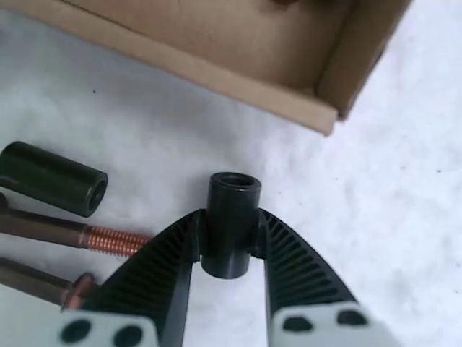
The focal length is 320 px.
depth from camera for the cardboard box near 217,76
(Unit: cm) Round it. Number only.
7
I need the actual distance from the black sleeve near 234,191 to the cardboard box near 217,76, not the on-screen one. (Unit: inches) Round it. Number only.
2
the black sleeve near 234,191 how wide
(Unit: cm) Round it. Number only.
2
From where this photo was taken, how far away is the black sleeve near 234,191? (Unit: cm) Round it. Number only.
11
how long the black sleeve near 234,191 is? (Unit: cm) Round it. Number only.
4
